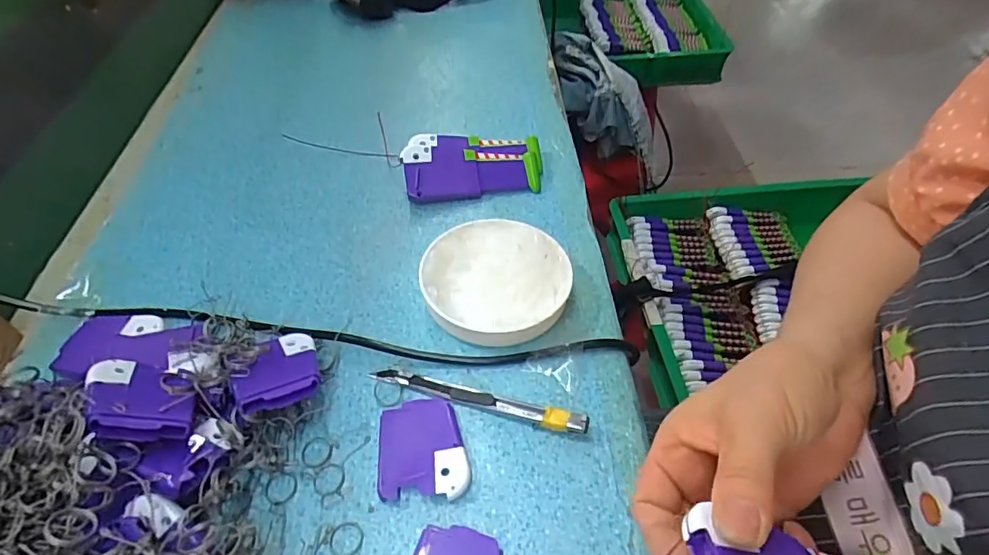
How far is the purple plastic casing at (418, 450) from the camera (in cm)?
31.7
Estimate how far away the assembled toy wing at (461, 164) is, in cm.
48.1
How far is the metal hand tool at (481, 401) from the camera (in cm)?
33.4
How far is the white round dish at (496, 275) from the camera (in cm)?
38.7
